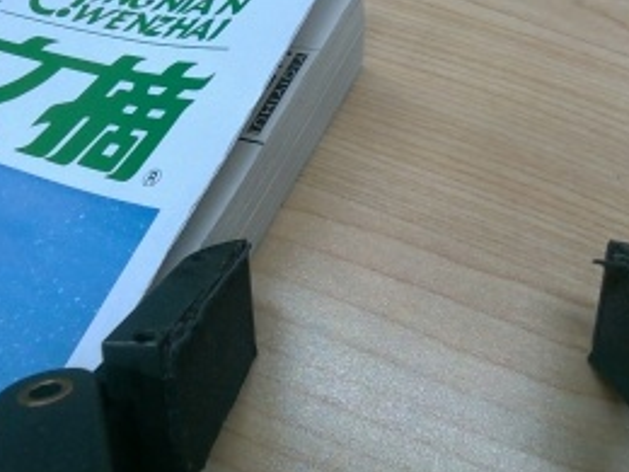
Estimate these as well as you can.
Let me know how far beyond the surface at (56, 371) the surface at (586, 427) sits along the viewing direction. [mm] 24 millimetres
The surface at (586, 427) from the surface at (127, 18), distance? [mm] 133 millimetres
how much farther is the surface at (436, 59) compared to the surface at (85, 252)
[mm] 48 millimetres
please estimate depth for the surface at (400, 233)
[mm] 117 millimetres
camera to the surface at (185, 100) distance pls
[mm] 108 millimetres
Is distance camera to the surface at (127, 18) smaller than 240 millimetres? Yep
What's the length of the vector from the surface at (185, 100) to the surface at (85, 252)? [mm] 35 millimetres
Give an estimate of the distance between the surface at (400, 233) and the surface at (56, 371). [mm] 72 millimetres
